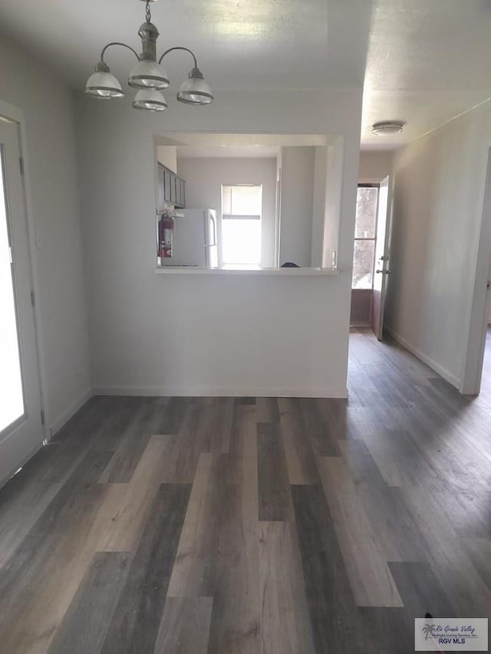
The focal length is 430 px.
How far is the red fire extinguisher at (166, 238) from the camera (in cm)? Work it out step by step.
Endpoints: (165, 212), (165, 258)
Physical size: about 39.6 cm
Size in pixels = 258 - 212 = 46 px
Distance = focal length * physical size / size in pixels = 430 * 39.6 / 46 = 370.2 cm
